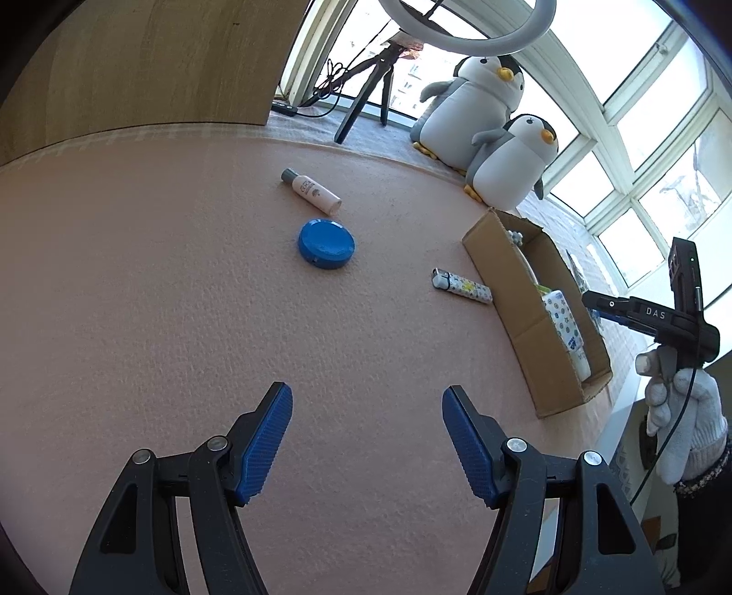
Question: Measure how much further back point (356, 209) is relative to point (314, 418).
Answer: approximately 12 centimeters

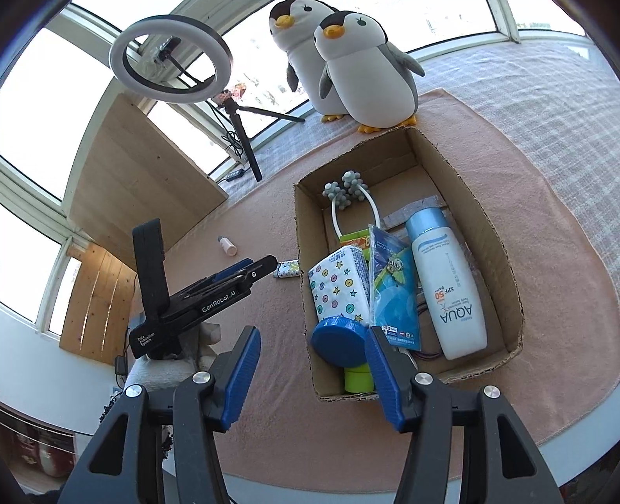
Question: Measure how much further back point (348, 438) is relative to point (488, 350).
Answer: approximately 4 centimeters

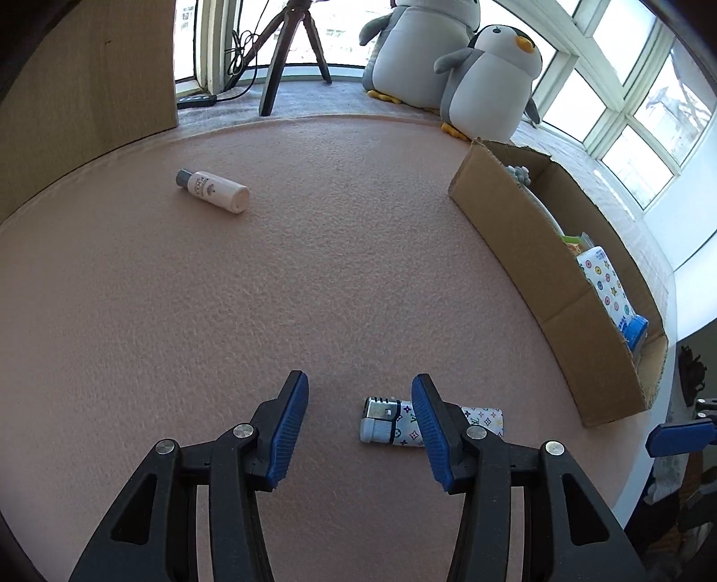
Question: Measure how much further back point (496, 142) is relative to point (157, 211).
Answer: approximately 4 centimeters

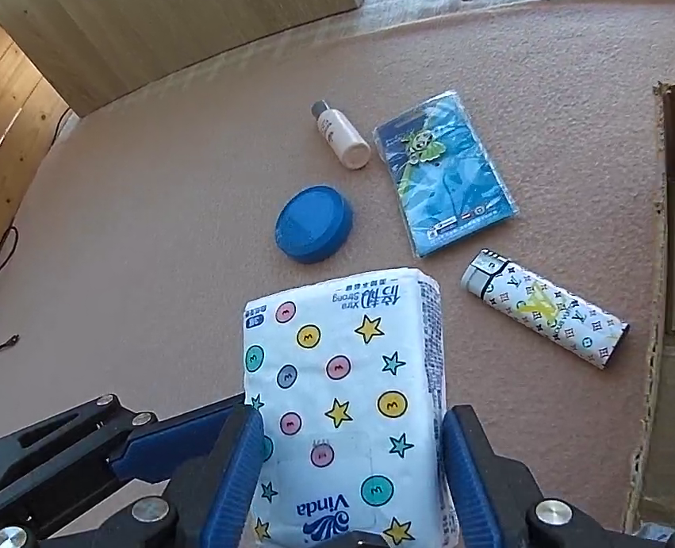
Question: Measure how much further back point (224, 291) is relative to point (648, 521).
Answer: approximately 18 centimeters

